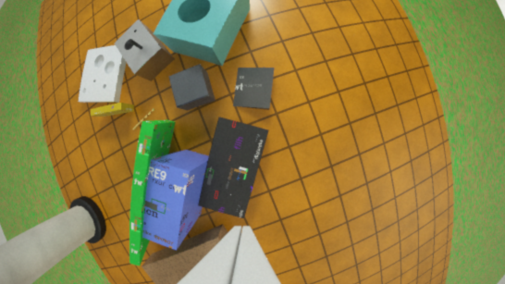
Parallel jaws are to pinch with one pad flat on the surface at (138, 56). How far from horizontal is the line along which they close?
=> 90°.
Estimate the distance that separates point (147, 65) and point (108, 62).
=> 4 in.
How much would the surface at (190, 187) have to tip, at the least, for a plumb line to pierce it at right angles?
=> 89°.
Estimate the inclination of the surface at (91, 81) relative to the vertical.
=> 89°.
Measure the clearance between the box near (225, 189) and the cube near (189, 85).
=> 1 in.
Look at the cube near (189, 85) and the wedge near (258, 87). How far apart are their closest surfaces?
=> 1 in.
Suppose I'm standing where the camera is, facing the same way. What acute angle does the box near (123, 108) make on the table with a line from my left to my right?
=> 2°.
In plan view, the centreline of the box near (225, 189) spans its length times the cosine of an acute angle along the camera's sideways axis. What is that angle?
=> 75°.
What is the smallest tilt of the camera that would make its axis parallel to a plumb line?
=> 3°.
